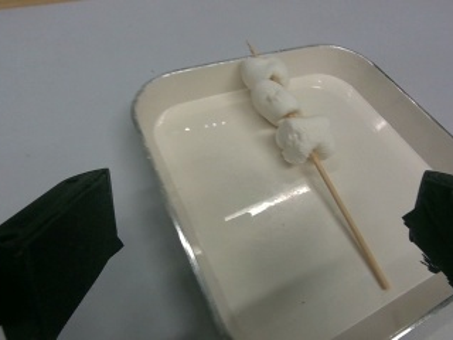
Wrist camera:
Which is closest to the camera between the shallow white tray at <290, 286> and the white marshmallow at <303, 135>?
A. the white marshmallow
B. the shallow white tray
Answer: B
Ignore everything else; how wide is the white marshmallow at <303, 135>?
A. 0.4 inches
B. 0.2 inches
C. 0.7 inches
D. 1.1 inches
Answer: D
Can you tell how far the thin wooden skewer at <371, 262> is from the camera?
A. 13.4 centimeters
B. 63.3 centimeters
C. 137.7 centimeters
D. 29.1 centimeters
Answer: A
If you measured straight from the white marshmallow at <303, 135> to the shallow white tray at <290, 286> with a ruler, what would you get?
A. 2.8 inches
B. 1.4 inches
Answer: A
